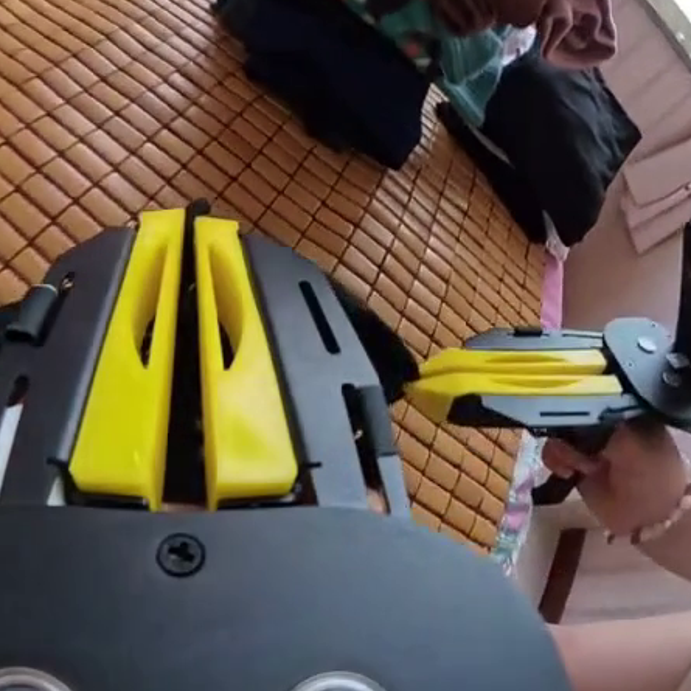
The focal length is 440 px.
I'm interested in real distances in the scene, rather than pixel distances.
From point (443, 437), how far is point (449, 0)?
44.7 centimetres

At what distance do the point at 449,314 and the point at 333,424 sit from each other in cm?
49.1

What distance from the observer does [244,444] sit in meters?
0.072

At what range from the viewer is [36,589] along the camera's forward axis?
0.142 ft

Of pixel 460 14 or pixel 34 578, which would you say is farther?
pixel 460 14

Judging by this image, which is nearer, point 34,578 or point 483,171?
point 34,578

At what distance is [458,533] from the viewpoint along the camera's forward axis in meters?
0.473

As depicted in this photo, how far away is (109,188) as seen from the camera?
1.098 ft

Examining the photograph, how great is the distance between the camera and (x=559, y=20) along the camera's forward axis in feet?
1.210

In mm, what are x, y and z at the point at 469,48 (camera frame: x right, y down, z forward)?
(184, -351, 473)

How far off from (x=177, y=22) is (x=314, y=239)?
0.350 metres

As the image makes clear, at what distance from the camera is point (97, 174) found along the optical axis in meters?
0.330

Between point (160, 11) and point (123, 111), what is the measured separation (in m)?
0.206

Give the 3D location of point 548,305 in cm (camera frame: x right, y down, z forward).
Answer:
(33.6, -4.7, 70.9)

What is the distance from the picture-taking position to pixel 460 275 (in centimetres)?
58.7

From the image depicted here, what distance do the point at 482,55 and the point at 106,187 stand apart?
495mm

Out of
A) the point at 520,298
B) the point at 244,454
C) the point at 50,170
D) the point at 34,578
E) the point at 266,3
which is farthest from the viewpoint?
the point at 520,298

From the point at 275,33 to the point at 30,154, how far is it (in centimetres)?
32.2

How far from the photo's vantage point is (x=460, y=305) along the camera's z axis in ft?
1.858

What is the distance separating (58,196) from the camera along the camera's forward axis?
0.304 meters

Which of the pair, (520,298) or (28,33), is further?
(520,298)

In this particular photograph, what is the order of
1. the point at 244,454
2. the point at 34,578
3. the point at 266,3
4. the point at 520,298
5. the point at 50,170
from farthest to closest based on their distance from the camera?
the point at 520,298 > the point at 266,3 > the point at 50,170 > the point at 244,454 > the point at 34,578

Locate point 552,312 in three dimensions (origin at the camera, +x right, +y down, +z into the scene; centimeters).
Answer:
(34.1, -3.4, 71.0)
